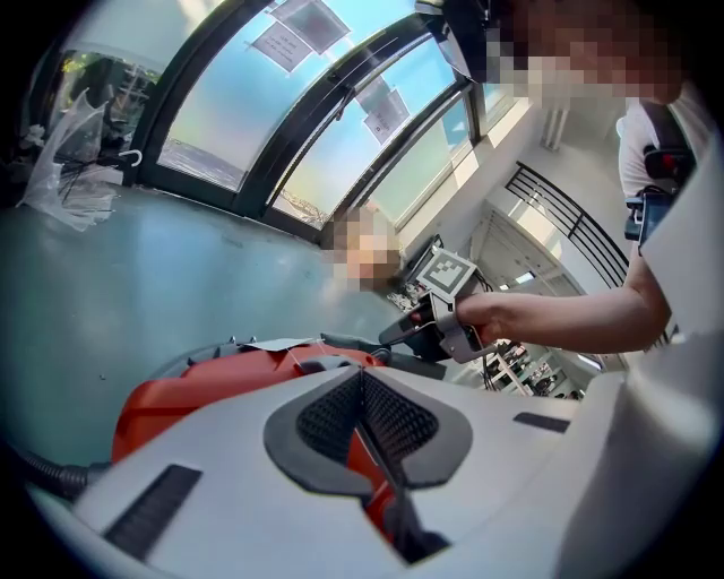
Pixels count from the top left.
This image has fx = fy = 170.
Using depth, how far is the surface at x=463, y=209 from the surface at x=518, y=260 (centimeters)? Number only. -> 231
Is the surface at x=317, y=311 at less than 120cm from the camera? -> yes
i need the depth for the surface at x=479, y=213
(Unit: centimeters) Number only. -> 280
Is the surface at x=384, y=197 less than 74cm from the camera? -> no
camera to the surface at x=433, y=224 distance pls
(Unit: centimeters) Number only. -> 215
